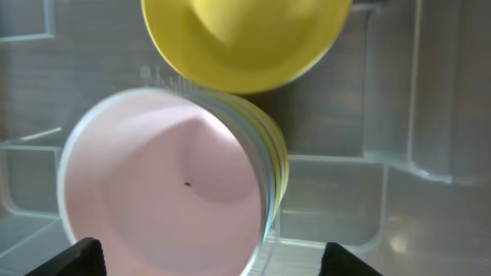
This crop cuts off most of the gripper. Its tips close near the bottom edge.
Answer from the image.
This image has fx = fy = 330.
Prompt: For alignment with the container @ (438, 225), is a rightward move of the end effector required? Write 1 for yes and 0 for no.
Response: 1

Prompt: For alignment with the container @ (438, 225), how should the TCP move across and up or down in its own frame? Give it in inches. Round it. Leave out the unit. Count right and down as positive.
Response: 6, 3

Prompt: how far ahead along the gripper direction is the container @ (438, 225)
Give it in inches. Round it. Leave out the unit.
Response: 4

